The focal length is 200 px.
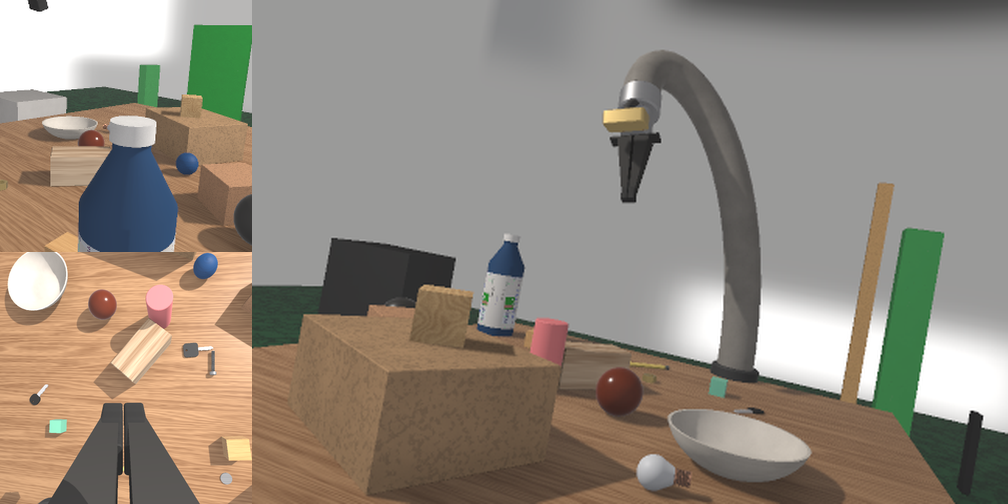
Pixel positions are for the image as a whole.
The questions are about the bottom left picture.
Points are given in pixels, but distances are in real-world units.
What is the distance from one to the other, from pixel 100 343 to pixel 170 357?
148 millimetres

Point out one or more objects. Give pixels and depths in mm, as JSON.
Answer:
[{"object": "cylinder", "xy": [159, 304], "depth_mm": 308}, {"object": "block", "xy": [142, 350], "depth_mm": 341}, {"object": "ball", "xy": [102, 304], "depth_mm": 365}, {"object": "key", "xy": [193, 349], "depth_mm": 375}, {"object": "bolt", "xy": [213, 364], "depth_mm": 361}, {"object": "coin", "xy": [226, 478], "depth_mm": 343}]

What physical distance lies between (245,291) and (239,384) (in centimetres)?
17.7

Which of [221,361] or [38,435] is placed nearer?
[221,361]

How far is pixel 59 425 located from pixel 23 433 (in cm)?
10.3

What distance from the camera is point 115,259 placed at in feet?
1.408

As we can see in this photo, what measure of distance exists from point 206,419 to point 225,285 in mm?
258

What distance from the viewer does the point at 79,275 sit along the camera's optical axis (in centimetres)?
44.1

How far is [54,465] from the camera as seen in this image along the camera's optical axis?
0.404 metres

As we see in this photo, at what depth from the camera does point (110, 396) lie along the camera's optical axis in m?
0.398

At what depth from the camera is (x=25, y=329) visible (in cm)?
45.1

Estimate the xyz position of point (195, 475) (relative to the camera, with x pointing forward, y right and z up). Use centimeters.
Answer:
(35.4, 12.4, -17.5)

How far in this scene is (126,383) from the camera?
395 millimetres

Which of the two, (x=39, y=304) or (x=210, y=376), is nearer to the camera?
(x=210, y=376)

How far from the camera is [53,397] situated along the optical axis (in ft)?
1.380

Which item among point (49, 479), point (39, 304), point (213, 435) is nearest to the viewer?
point (213, 435)

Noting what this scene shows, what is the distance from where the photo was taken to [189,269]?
0.397 metres

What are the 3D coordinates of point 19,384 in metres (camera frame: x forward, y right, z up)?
(0.439, -0.237, -0.014)
